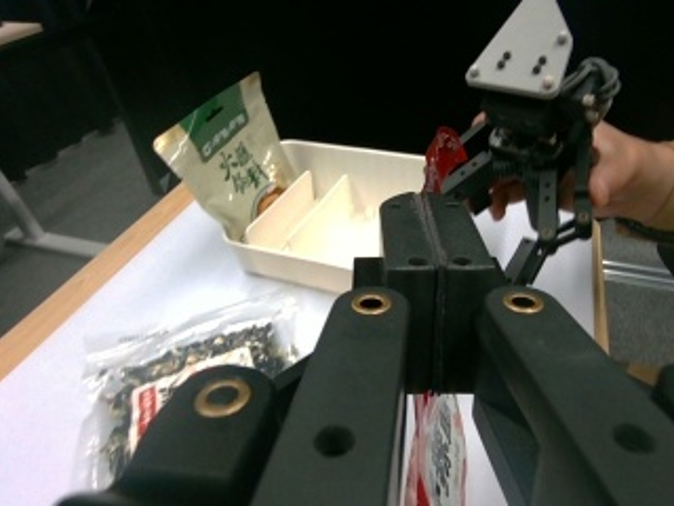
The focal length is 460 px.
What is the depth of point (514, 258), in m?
0.263
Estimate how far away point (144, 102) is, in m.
1.389
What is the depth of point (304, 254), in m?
0.466
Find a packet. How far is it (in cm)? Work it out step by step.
Pixel: (220, 150)
Opposite edges: (201, 105), (277, 196)
Size in the image = sqrt((277 - 201)**2 + (196 - 105)**2) = 119 px
Physical size ~ 12.5 cm
Depth = focal length * physical size / size in the image = 460 * 12.5 / 119 = 48.3 cm
